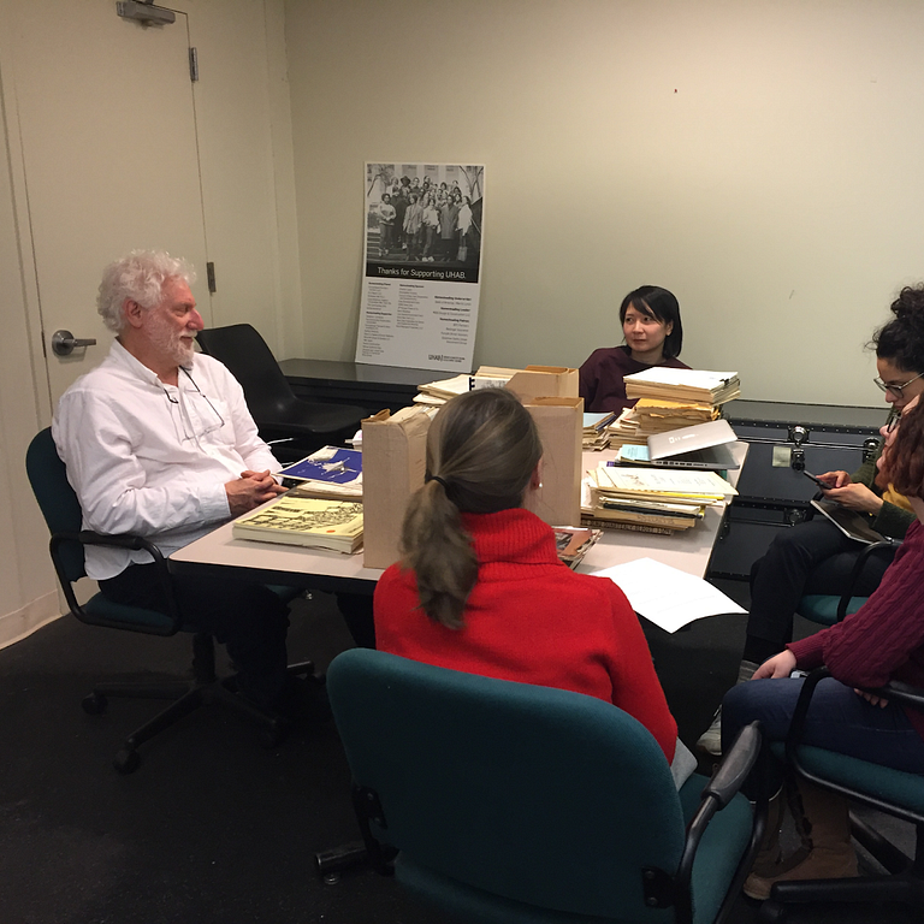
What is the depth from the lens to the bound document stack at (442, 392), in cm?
260.0
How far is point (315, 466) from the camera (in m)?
2.307
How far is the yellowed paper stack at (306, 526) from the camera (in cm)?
196.5
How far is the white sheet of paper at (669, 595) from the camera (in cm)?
168.8
